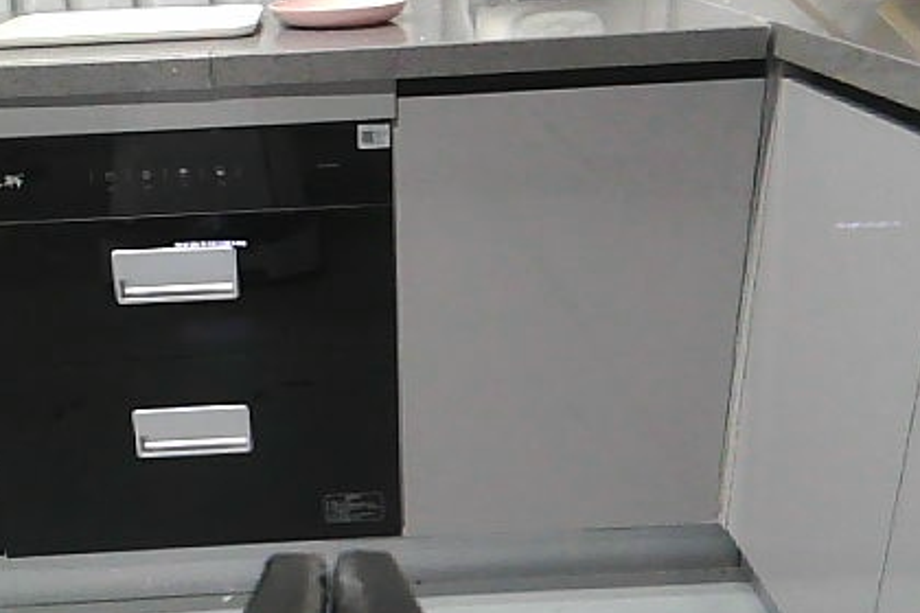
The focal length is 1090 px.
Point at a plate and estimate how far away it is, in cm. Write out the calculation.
Position in the image: (305, 12)
Edges: (272, 10), (399, 10)
Size in pixels = 399 - 272 = 127 px
Real size ~ 17.6 cm
Distance from the camera = focal length * real size / size in pixels = 1090 * 17.6 / 127 = 151.1 cm
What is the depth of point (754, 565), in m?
1.49
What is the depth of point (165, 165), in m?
1.39
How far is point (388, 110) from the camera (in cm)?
136.5
